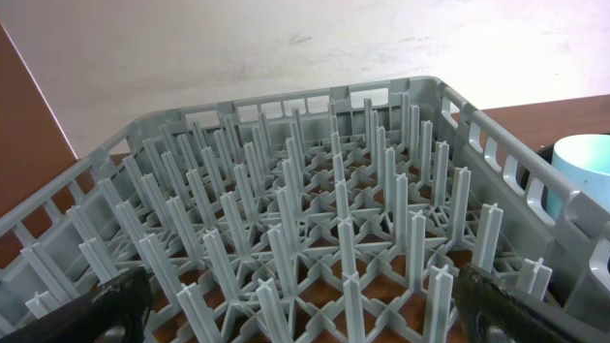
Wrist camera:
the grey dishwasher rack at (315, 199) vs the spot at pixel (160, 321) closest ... the spot at pixel (160, 321)
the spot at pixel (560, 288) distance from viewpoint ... 24.2 centimeters
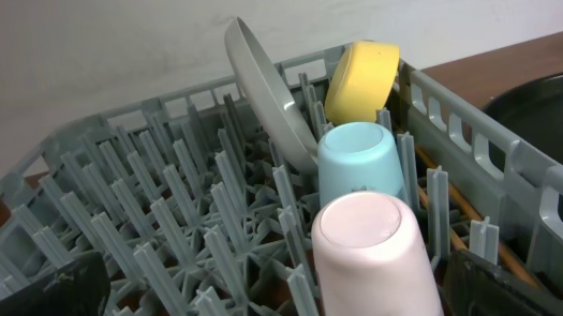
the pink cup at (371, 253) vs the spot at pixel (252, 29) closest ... the pink cup at (371, 253)
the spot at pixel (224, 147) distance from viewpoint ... 40.4 centimeters
